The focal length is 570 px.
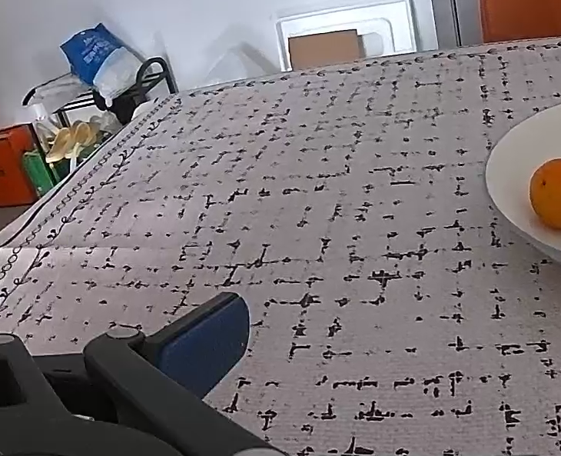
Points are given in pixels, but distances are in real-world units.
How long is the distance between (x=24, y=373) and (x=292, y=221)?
1.082ft

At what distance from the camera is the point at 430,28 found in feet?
5.68

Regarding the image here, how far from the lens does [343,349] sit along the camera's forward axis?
289mm

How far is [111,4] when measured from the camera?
201.6 centimetres

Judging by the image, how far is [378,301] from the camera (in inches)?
12.28

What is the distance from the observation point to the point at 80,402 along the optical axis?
0.09 meters

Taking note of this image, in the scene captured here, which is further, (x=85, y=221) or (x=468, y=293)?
(x=85, y=221)

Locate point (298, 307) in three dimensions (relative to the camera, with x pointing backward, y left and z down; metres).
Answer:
(-0.328, -0.009, 0.045)

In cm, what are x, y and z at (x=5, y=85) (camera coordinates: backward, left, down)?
(-237.1, 129.9, -58.9)

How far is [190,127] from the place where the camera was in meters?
0.62

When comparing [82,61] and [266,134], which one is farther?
[82,61]

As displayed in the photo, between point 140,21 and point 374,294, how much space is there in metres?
1.97

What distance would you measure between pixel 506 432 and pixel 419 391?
0.05 metres

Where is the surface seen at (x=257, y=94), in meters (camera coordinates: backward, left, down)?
(-0.651, 0.029, -0.152)

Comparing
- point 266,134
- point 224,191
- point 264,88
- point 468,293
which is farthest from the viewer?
point 264,88

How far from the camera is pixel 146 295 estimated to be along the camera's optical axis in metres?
0.38

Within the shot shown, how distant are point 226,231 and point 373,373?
18.6 centimetres

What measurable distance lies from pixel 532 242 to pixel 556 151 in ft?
0.39

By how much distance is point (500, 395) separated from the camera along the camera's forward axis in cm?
23.3

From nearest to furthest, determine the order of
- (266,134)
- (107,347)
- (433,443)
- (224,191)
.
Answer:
(107,347) → (433,443) → (224,191) → (266,134)

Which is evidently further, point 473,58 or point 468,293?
point 473,58

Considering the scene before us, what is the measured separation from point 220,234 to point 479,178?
0.621 feet

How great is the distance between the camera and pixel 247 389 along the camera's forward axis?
0.935 ft
